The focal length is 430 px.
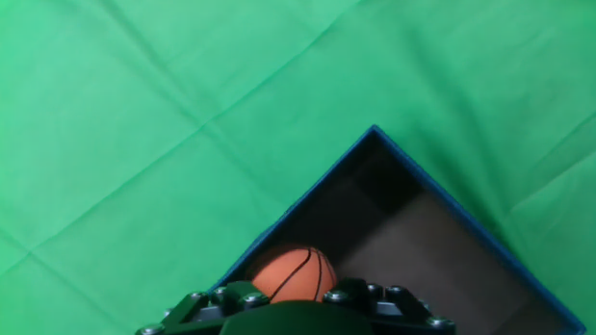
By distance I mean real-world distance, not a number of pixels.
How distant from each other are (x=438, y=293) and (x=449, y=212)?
5.5 cm

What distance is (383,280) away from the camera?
0.302 m

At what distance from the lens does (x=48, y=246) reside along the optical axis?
35.0 cm

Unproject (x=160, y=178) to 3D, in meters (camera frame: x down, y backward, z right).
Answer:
(0.009, -0.338, -0.106)

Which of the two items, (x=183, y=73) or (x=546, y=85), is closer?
(x=546, y=85)

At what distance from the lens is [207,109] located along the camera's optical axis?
0.334 meters

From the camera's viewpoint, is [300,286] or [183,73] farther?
[183,73]

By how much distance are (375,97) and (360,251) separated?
111mm

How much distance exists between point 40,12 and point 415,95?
310 mm

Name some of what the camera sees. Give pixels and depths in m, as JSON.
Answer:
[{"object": "orange ball", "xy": [295, 273], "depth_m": 0.249}]

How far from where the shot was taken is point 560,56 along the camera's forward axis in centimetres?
29.6

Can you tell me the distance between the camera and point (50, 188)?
352mm

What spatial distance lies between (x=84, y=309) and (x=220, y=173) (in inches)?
5.92

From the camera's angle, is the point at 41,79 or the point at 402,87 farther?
the point at 41,79

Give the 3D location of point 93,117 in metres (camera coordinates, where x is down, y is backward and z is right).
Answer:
(-0.039, -0.349, -0.162)

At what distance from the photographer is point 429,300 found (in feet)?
0.974

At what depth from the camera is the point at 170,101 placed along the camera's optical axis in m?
0.339

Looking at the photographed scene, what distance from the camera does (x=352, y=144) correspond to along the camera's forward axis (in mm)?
312
